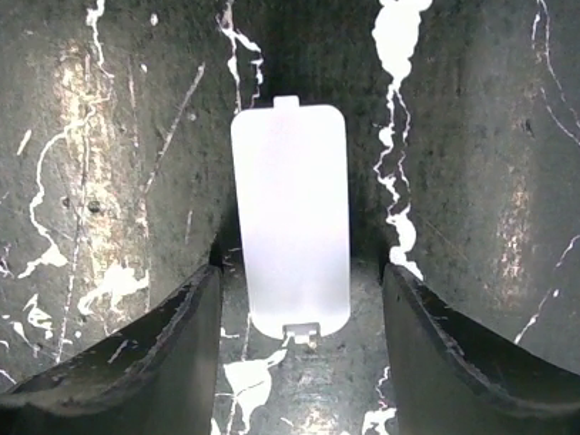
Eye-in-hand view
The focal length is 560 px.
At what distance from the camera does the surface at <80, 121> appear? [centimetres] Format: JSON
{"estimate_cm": 13.7}

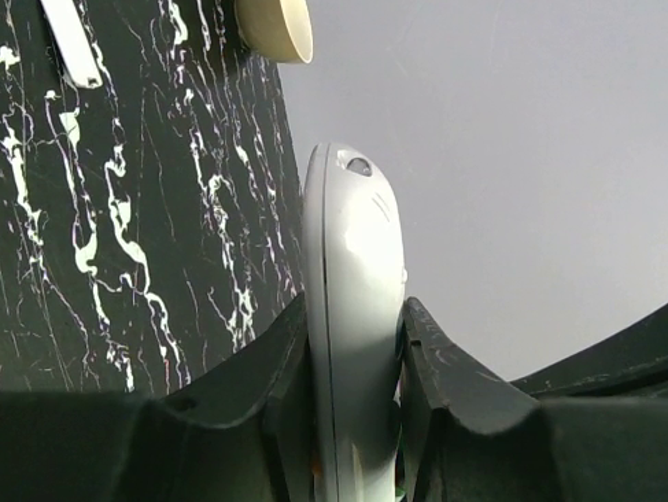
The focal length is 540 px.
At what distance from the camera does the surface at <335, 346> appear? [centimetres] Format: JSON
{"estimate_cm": 10.3}

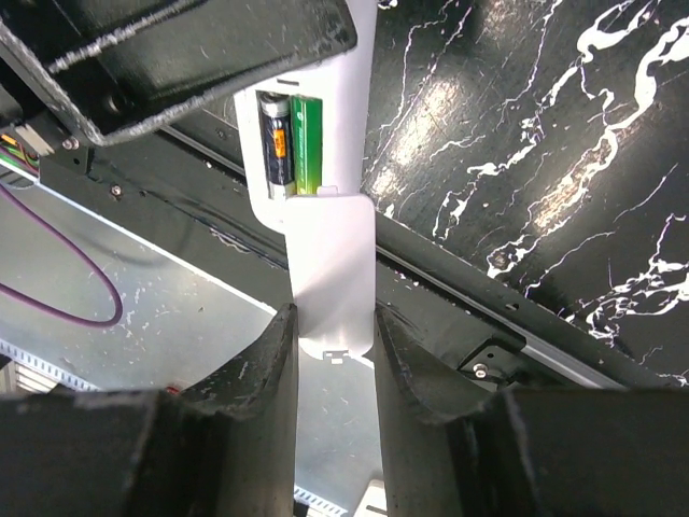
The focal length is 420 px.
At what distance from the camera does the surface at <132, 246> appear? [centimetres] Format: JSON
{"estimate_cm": 44.7}

